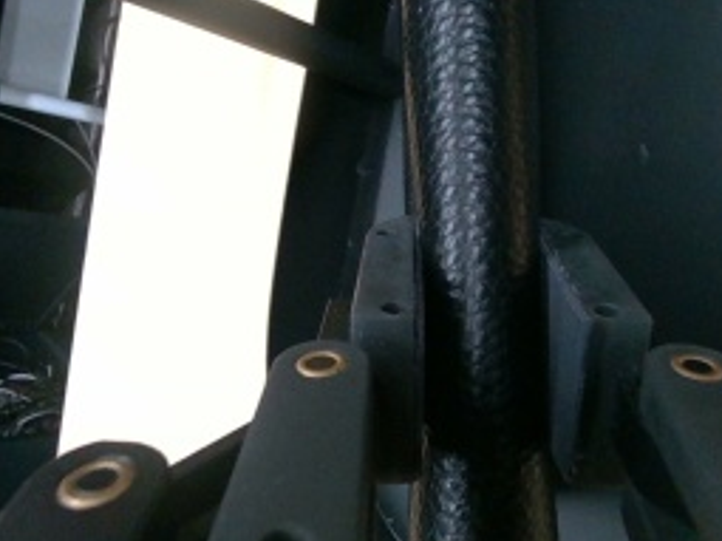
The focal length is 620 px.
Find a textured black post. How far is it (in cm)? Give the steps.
Pixel: (465, 151)
Edges: (419, 236), (535, 233)
Span in the image = √((535 − 419)² + (236 − 233)²) = 116 px
True span ≈ 1.8 cm
Depth = focal length × true span / span in the image = 620 × 1.8 / 116 = 9.6 cm
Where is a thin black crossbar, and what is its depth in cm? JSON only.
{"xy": [165, 4], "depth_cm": 13.6}
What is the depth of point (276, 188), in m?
0.245
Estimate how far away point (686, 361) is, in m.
0.074
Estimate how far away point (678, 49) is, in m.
0.147
